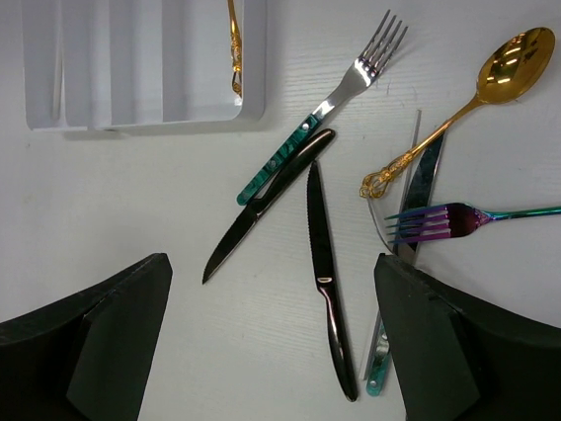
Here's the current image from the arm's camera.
nearer to lens (the tray at (189, 46) / the teal fork at (323, 111)): teal fork
lens-to-spot at (175, 162) distance (centimetres): 43.4
depth at the spot at (271, 178) (centimetres): 37.1
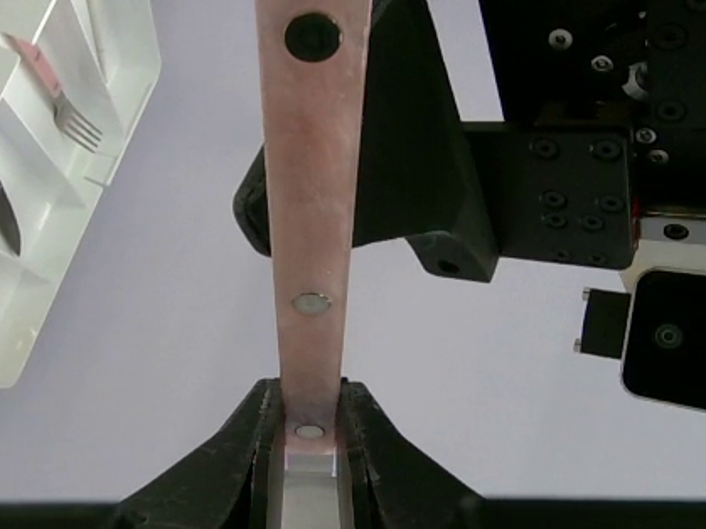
nearer to lens (the pink-handled utensil at (312, 154) / the spot at (646, 430)): pink-handled utensil at (312, 154)
lens-to-spot at (115, 165) distance (centimetres): 63.1
depth at the spot at (238, 443) (centimetres): 10.0
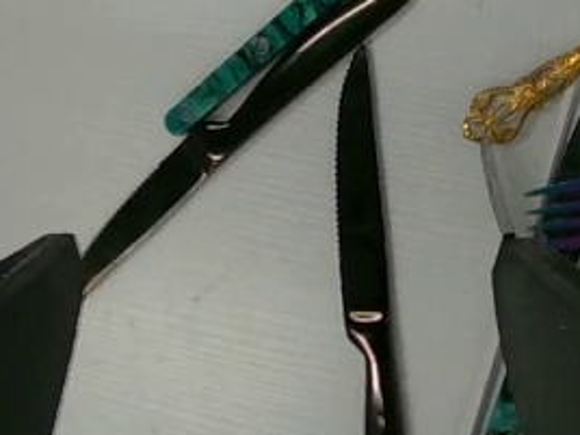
nearer to lens (the spot at (373, 74) / the spot at (46, 252)): spot at (46, 252)
lens-to-spot at (280, 358) distance (centimetres): 36.9
depth at the spot at (358, 275) (centimetres): 34.6
